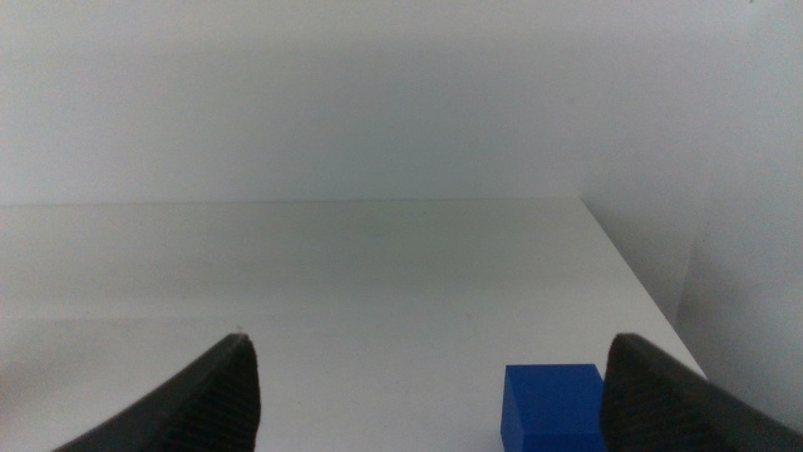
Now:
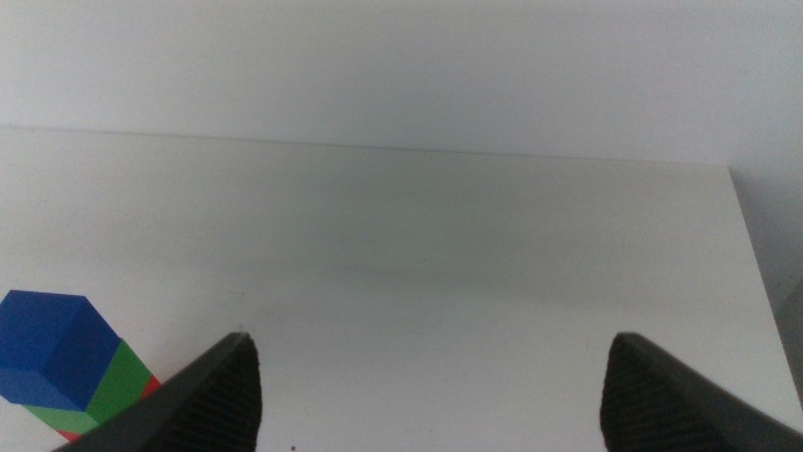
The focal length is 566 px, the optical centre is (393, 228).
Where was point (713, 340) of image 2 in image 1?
[583, 306]
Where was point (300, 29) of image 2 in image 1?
[170, 76]
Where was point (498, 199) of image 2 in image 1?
[371, 229]
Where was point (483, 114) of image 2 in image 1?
[351, 159]
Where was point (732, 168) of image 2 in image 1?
[583, 199]
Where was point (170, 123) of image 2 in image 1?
[27, 190]
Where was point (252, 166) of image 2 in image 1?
[114, 221]
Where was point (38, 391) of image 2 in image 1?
out of view
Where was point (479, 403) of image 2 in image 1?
[351, 374]
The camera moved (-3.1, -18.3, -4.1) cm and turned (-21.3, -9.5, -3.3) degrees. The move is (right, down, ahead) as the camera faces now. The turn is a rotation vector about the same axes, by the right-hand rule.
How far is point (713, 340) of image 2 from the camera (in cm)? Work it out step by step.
Same point in image 1: (583, 306)
Lens distortion: small
With the camera's turn undone = (583, 306) rotated by (21.3, 9.5, 3.3) degrees = (700, 105)
Disparity in y = 105 − 340 = -235 px
Pixels from centre = 105 − 228 = -123 px
Depth = (focal length × move down − pixels from centre × move ahead) ÷ disparity = (566 × (-18.3) − (-123) × (-4.1)) ÷ (-235) = (-10357.8 − 504.3) ÷ (-235) = -10862.1 ÷ (-235) = 46.2 cm
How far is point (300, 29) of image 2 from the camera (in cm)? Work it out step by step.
Same point in image 1: (170, 76)
Lens distortion: small
With the camera's turn undone = (170, 76) rotated by (21.3, 9.5, 3.3) degrees = (258, -184)
Disparity in y = -184 − 29 = -213 px
Pixels from centre = -184 − 228 = -412 px
Depth = (focal length × move down − pixels from centre × move ahead) ÷ disparity = (566 × (-18.3) − (-412) × (-4.1)) ÷ (-213) = (-10357.8 − 1689.2) ÷ (-213) = -12047 ÷ (-213) = 56.6 cm
